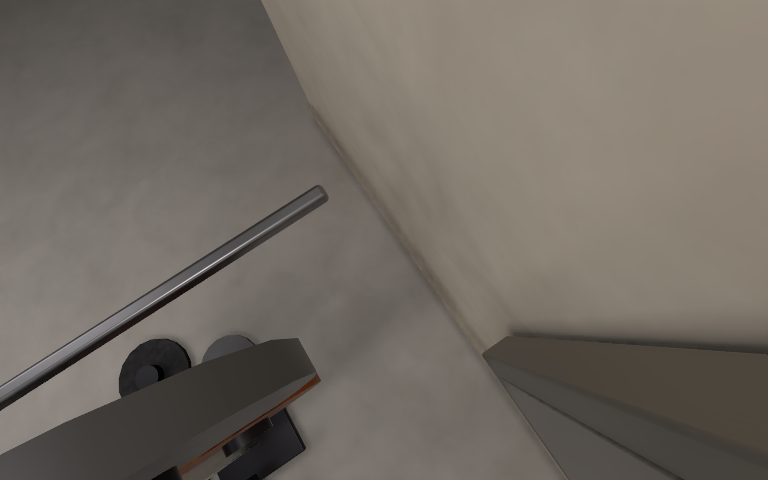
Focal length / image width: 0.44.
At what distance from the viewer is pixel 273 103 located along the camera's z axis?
251.6 centimetres

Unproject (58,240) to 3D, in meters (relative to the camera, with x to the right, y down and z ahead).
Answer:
(-2.220, 0.003, 2.394)

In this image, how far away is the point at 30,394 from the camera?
214.8 cm

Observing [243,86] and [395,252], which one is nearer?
[395,252]

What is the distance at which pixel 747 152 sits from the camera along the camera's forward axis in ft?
0.776

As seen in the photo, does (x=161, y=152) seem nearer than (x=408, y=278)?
No

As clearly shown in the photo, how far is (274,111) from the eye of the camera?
2499 millimetres

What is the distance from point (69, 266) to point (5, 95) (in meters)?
1.625

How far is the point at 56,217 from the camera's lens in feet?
8.003

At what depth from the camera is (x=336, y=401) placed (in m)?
1.986

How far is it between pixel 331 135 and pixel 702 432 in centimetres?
224.8

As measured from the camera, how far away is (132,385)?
6.817 feet

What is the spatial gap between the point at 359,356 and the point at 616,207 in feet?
6.057

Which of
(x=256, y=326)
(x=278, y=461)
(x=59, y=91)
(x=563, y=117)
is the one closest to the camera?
(x=563, y=117)

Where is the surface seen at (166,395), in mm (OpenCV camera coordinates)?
(-300, 215, 485)

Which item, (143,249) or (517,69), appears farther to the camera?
(143,249)

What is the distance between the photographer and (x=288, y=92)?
2.528m

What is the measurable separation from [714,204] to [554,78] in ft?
0.579

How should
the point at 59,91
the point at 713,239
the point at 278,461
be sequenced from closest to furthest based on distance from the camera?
the point at 713,239
the point at 278,461
the point at 59,91

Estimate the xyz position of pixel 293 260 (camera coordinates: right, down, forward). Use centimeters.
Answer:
(-57.1, 12.9, 221.3)

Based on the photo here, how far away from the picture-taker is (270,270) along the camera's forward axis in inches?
87.02

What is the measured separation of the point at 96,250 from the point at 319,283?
1.552 meters

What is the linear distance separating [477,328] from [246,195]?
1.688 m
